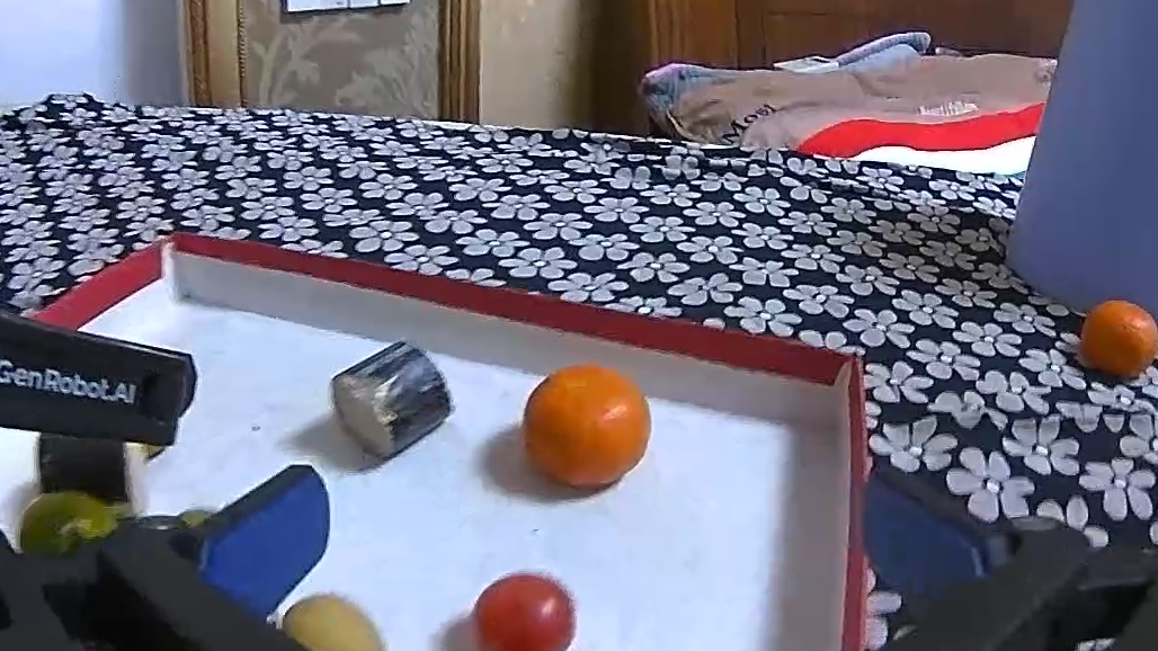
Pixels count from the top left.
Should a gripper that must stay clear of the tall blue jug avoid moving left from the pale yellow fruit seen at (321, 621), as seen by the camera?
No.
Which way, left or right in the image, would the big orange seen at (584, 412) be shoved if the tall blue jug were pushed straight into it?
Left.
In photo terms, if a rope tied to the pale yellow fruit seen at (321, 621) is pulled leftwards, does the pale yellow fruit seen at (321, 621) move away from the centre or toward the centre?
Away from the centre.
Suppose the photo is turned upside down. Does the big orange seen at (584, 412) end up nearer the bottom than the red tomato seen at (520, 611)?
Yes.
